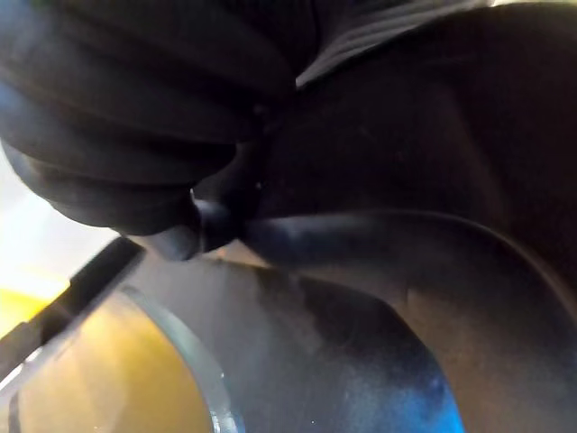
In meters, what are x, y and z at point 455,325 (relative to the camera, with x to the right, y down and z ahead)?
(0.055, 0.031, 0.088)

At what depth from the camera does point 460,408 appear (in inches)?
3.09

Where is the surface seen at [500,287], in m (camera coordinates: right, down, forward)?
(0.070, 0.019, 0.089)

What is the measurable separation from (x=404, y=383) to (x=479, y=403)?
0.064 ft

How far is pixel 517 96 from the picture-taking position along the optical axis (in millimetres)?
64

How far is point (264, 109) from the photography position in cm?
6.9

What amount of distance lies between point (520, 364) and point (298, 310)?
0.214 ft

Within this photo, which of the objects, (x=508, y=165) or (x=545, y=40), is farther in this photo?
(x=508, y=165)

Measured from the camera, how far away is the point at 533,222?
0.09 meters

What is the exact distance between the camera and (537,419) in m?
0.07

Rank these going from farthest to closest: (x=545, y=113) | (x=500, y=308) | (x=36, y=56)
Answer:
(x=500, y=308) → (x=545, y=113) → (x=36, y=56)

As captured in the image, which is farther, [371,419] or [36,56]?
[371,419]

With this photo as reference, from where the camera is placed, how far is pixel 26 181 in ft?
0.21

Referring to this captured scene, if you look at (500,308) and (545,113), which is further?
(500,308)

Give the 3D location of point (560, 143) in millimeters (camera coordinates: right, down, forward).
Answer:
(66, -20, 65)

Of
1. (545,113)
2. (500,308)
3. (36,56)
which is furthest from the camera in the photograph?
(500,308)

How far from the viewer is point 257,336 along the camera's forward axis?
0.321 ft

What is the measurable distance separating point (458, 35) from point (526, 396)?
0.320 feet

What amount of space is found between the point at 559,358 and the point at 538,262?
0.03m

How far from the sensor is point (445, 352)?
8.7 cm

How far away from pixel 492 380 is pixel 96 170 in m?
0.11

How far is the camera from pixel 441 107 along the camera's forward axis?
79 mm

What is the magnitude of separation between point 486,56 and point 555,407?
9.1cm
